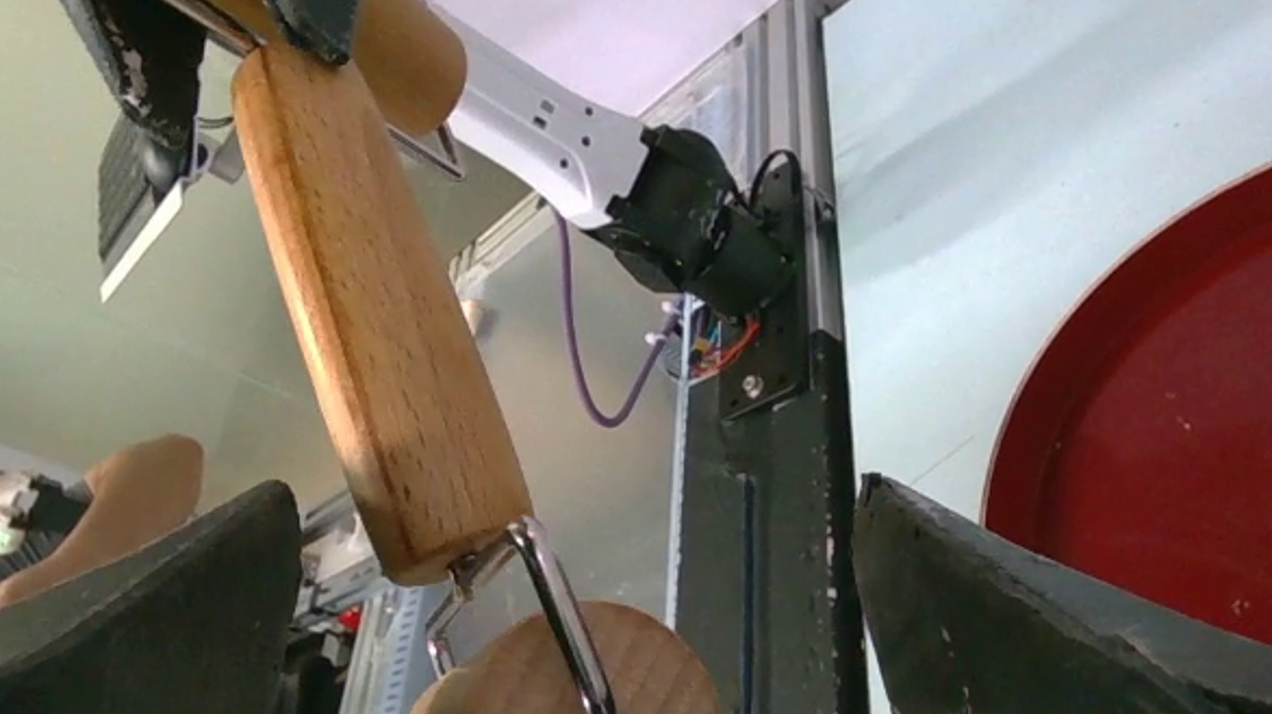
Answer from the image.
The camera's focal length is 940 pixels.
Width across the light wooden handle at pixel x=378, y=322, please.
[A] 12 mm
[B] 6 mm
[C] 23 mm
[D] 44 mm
C
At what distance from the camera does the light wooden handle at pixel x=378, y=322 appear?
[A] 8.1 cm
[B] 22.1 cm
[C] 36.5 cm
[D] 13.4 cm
D
